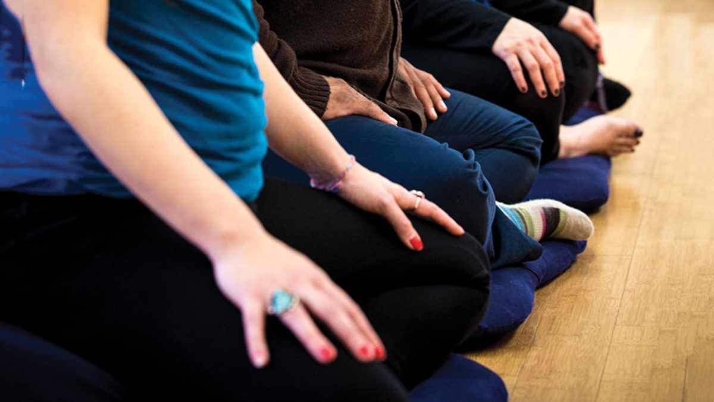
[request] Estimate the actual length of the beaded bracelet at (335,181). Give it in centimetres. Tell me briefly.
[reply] That's around 6 cm.
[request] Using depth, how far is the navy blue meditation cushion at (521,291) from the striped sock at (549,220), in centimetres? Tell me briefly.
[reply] About 25 cm, straight-line.
